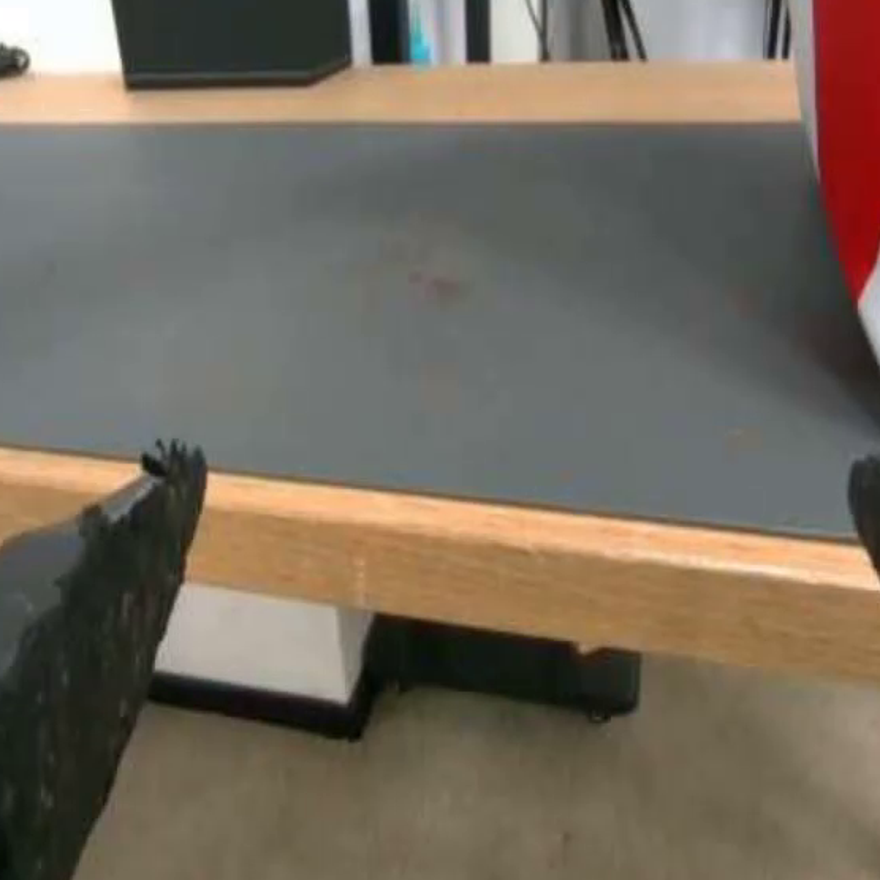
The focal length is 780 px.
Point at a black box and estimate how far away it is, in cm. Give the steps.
Pixel: (214, 11)
Edges: (116, 23), (348, 7)
Apparent span = sqrt((348 - 116)**2 + (23 - 7)**2) = 233 px
True span ~ 22.4 cm
Depth = focal length * true span / apparent span = 780 * 22.4 / 233 = 75.0 cm
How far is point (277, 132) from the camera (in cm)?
58.9
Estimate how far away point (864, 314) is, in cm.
22.5
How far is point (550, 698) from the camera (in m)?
1.22
